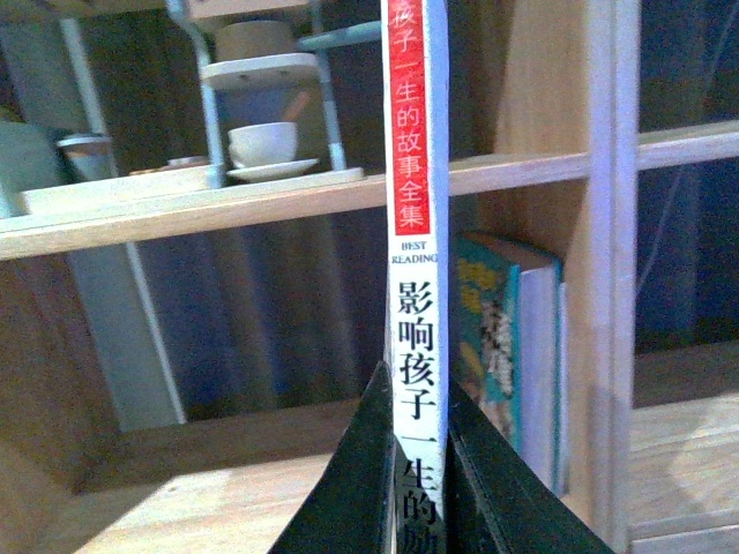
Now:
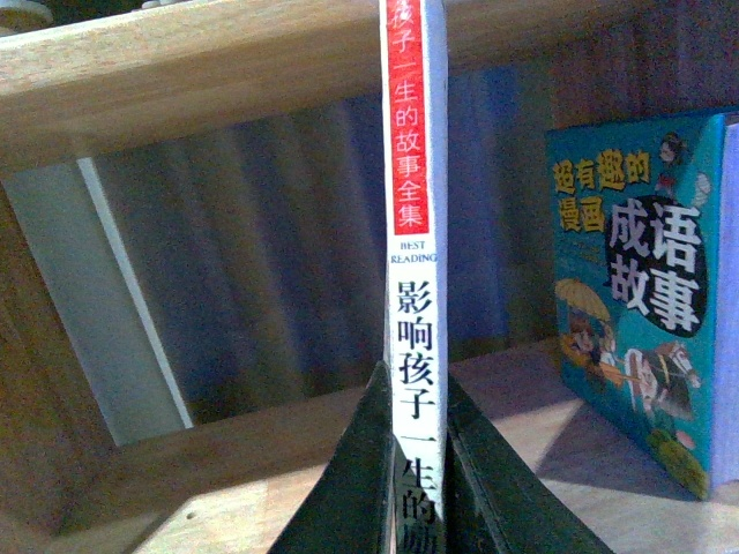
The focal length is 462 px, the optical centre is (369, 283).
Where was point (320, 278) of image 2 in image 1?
[296, 313]
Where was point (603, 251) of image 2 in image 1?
[479, 328]
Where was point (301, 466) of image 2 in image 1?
[261, 461]
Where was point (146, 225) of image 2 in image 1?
[162, 261]
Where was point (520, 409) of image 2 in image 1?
hidden
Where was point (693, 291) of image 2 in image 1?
[511, 369]
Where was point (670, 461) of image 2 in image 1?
hidden
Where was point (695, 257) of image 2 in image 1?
[511, 349]
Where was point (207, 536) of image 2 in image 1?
[182, 503]
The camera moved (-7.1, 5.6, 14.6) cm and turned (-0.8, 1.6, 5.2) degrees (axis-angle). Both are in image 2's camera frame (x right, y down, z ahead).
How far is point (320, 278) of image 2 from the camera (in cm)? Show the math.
Match in image 1: (296, 313)
Lens distortion: small
Without the rotation = (296, 313) rotated by (0.8, -1.6, -5.2) degrees = (286, 314)
Shift in y = 314 - 278 = 36 px
Pixels from centre = 314 - 283 = 31 px
Depth = (focal length * move down - pixels from centre * move ahead) / shift = (462 * 5.6 - 31 * 14.6) / 36 = (2587.2 - 452.6) / 36 = 2134.6 / 36 = 59.3 cm
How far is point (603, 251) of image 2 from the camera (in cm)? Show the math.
Match in image 1: (479, 328)
Lens distortion: small
Without the rotation = (479, 328) rotated by (0.8, -1.6, -5.2) degrees = (469, 312)
Shift in x = 469 - 603 = -134 px
Pixels from centre = 469 - 369 = 100 px
Depth = (focal length * move right - pixels from centre * move ahead) / shift = (462 * (-7.1) - 100 * 14.6) / (-134) = (-3280.2 - 1460) / (-134) = -4740.2 / (-134) = 35.4 cm
